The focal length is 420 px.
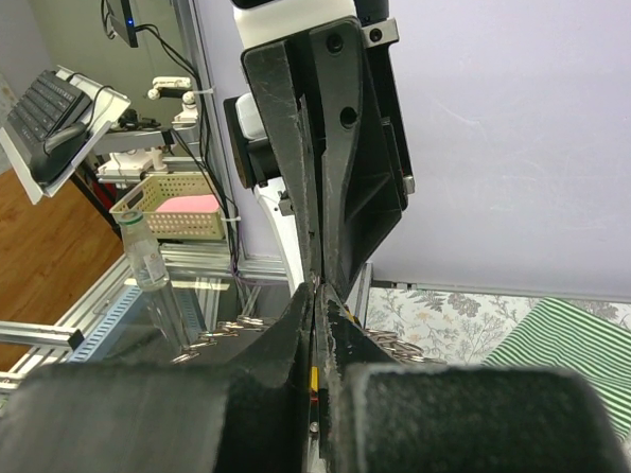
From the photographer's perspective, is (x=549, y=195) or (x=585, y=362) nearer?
(x=585, y=362)

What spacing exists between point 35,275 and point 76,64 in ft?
3.98

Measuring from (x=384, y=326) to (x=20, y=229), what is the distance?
6.204 ft

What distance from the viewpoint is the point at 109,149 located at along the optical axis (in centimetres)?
78.1

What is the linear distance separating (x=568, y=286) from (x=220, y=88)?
77.3 centimetres

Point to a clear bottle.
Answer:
(145, 258)

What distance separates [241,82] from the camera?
2.377 feet

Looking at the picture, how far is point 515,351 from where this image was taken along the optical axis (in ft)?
2.14

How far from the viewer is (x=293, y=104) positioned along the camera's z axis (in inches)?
7.42

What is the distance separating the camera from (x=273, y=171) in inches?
22.43

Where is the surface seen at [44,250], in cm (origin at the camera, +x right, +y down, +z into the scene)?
(-130.8, 6.9, 199.0)

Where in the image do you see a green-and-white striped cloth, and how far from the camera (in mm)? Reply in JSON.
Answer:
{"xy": [579, 342], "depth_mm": 657}

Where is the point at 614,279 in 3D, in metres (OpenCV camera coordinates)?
(0.580, 0.083, 0.791)

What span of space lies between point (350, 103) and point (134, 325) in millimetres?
741

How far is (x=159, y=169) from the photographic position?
1.39m

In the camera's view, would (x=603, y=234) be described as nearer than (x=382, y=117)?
No

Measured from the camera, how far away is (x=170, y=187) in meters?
1.21

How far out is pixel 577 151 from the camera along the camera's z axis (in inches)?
26.81

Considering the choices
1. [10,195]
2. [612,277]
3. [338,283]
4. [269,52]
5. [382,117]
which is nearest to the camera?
[338,283]
